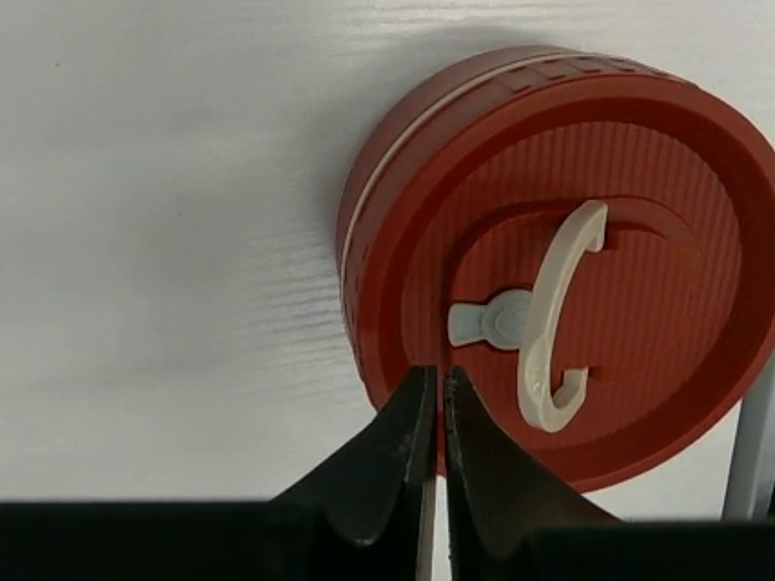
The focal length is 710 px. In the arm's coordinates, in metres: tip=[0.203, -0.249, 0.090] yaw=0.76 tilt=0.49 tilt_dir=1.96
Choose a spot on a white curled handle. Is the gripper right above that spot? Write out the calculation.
White curled handle: at (550, 411)
Spot straight below the gripper: (419, 332)
Gap right in the image ≈ 0.028 m
Gap up in the image ≈ -0.014 m
Image right, in the arm's axes = (cos(yaw), sin(yaw)) = (cos(0.76), sin(0.76)) = (0.725, 0.689)
Image up, in the arm's axes = (-sin(yaw), cos(yaw)) = (-0.689, 0.725)
Move = gap right × image right + gap up × image up = 0.028 × (0.725, 0.689) + (-0.014) × (-0.689, 0.725) = (0.030, 0.009) m
New position = tip + move = (0.203, -0.249) + (0.030, 0.009) = (0.233, -0.240) m
Distance to move = √(0.030² + 0.009²) = 0.031 m
Lined up (within 0.02 m)? 0.031 ≥ 0.02, so no
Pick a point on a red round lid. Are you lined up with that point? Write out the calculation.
Red round lid: at (570, 227)
Spot straight below the gripper: (419, 332)
Gap right in the image ≈ 0.034 m
Gap up in the image ≈ 0.027 m
Image right, in the arm's axes = (cos(yaw), sin(yaw)) = (cos(0.76), sin(0.76)) = (0.725, 0.689)
Image up, in the arm's axes = (-sin(yaw), cos(yaw)) = (-0.689, 0.725)
Move = gap right × image right + gap up × image up = 0.034 × (0.725, 0.689) + 0.027 × (-0.689, 0.725) = (0.006, 0.043) m
New position = tip + move = (0.203, -0.249) + (0.006, 0.043) = (0.209, -0.206) m
Distance to move = √(0.006² + 0.043²) = 0.043 m
Lined up (within 0.02 m)? 0.043 ≥ 0.02, so no
